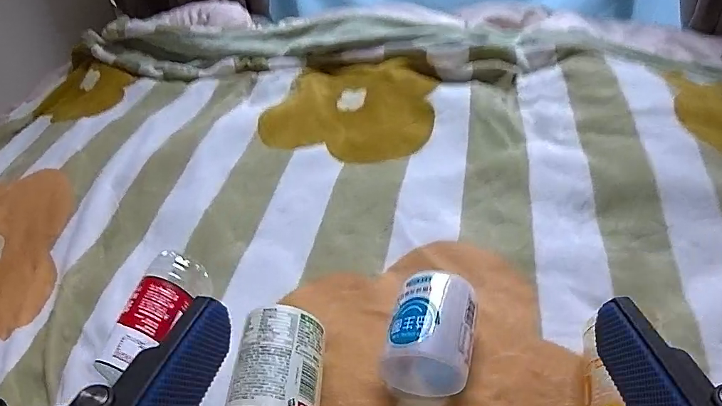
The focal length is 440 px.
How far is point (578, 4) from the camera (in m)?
1.002
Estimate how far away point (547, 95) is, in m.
0.561
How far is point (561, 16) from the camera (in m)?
0.744
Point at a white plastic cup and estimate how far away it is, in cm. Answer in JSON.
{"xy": [426, 358], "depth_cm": 25.0}
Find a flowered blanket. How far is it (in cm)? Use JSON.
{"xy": [288, 207], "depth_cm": 44.8}
